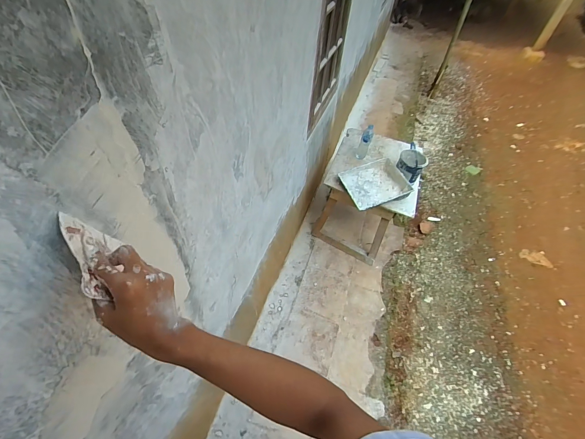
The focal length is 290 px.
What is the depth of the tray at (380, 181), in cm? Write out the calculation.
Opposite edges: (347, 193), (403, 175)
Physical size ≈ 34.3 cm
Size in pixels = √((403 - 347)² + (193 - 175)²) = 59 px
Distance from the camera = focal length · physical size / size in pixels = 290 · 34.3 / 59 = 168.6 cm
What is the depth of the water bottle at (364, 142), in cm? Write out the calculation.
Opposite edges: (371, 124), (359, 159)
Physical size ≈ 23.1 cm
Size in pixels = √((371 - 359)² + (159 - 124)²) = 37 px
Distance from the camera = focal length · physical size / size in pixels = 290 · 23.1 / 37 = 181.1 cm
